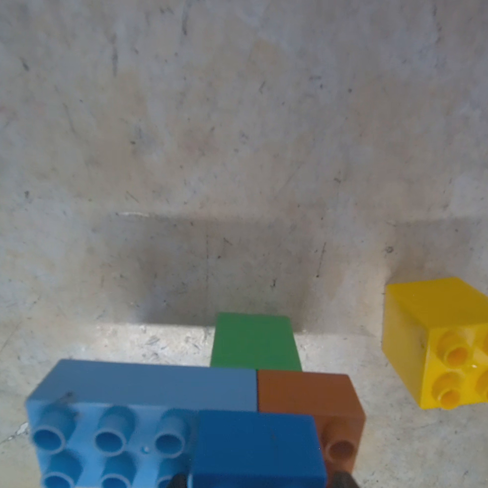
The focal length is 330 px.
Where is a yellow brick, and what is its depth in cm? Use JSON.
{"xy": [449, 332], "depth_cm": 11.2}
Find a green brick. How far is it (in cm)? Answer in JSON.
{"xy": [255, 343], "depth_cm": 12.9}
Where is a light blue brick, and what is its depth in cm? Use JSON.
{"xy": [113, 415], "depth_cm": 9.4}
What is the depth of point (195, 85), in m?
0.114
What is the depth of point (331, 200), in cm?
13.1
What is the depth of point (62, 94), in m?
0.113
